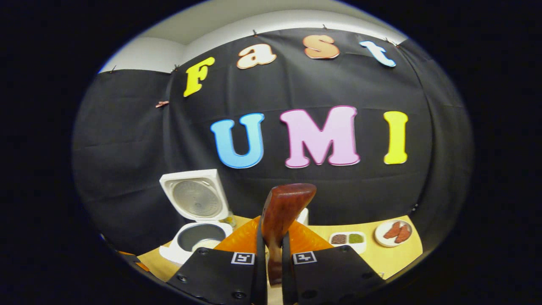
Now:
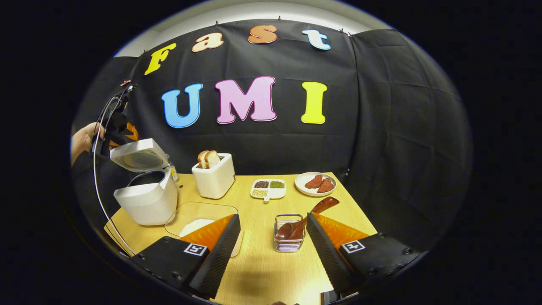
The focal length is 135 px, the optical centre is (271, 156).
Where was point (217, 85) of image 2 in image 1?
[282, 117]
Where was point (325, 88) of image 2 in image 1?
[406, 118]
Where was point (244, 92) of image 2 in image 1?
[320, 128]
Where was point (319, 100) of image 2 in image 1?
[401, 134]
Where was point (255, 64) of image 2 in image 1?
[327, 87]
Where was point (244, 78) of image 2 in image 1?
[318, 108]
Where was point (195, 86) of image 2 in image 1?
[254, 117]
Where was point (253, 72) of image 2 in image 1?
[326, 99]
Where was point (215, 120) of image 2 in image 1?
[284, 163]
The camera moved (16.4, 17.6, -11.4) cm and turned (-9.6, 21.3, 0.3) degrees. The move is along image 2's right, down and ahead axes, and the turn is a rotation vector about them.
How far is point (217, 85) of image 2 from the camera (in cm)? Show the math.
Match in image 1: (282, 117)
Lens distortion: too large to triangulate
Depth ≈ 67.6 cm
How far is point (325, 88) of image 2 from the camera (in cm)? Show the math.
Match in image 1: (406, 118)
Lens distortion: too large to triangulate
Depth ≈ 72.9 cm
